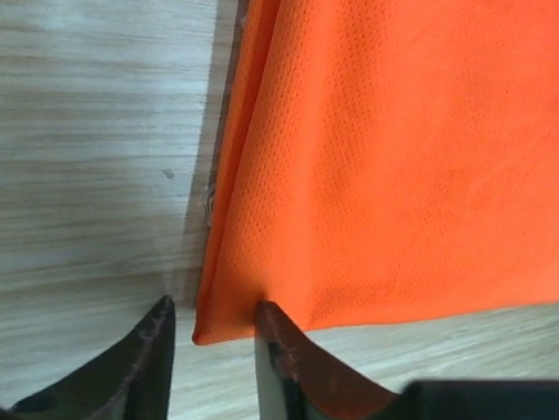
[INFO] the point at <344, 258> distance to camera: 16.8 cm
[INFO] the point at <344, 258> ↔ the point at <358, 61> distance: 6.1 cm
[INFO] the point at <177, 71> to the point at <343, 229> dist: 7.1 cm
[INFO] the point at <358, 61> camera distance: 14.3 cm
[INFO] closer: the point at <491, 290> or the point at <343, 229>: The point at <343, 229>
